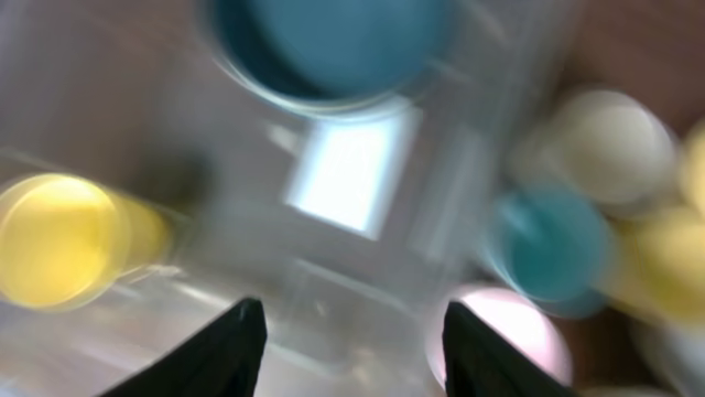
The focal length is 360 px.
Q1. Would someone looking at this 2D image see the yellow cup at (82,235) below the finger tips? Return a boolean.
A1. false

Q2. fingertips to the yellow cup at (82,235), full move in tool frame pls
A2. 157mm to the left, then 35mm down, then 106mm forward

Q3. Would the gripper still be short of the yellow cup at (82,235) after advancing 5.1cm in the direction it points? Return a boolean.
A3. true

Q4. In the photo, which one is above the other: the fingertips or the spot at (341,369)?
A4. the fingertips

